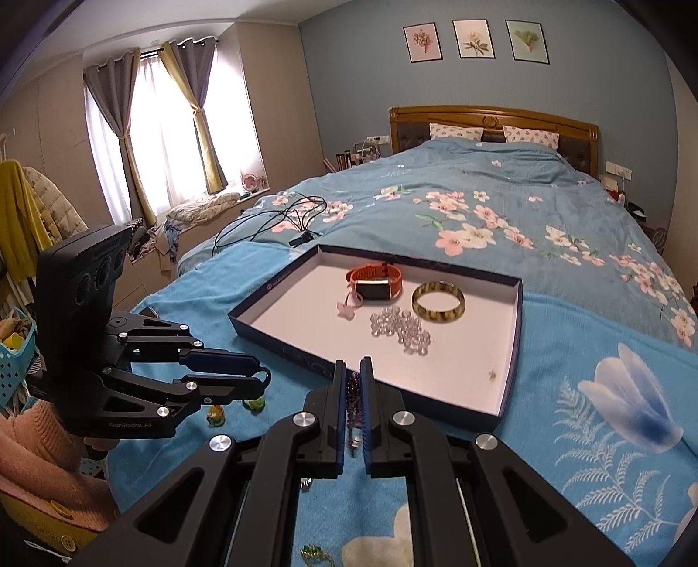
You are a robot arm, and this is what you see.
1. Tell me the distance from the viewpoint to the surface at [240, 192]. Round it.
About 230 cm
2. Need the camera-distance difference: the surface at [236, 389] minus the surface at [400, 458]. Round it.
About 9 cm
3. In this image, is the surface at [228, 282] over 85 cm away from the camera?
No
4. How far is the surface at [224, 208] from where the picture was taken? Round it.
About 205 cm
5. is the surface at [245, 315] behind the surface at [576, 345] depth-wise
Yes
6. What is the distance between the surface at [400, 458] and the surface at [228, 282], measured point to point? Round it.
About 43 cm
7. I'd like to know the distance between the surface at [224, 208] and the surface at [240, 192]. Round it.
About 36 cm
